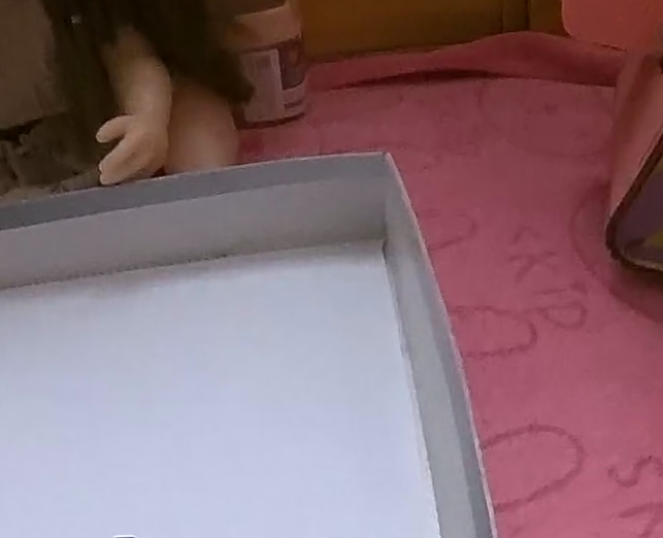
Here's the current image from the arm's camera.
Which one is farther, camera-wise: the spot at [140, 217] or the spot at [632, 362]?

The spot at [140, 217]

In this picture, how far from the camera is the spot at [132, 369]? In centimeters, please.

Approx. 22.8 cm

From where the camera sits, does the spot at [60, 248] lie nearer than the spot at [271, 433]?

No

